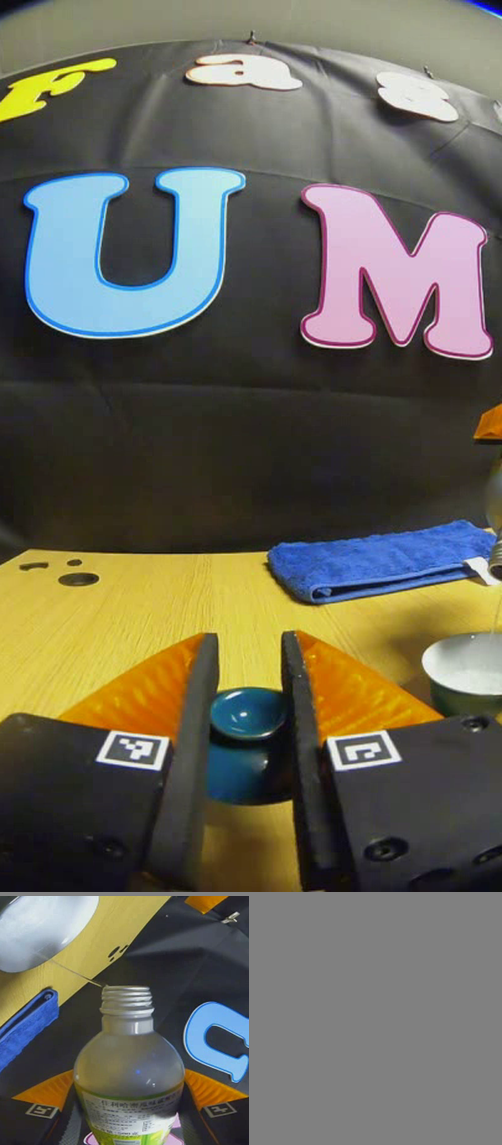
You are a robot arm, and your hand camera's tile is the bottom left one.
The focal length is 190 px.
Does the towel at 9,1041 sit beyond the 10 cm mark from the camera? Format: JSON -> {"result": true}
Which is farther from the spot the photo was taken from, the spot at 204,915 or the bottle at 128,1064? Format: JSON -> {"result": "spot at 204,915"}
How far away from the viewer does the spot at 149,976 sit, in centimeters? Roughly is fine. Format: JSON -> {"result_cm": 55}
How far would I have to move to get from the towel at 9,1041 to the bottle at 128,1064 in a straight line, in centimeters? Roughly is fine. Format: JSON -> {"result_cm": 26}
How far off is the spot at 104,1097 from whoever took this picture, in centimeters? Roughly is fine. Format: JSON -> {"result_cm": 8}
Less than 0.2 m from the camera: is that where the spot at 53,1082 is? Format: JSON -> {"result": true}
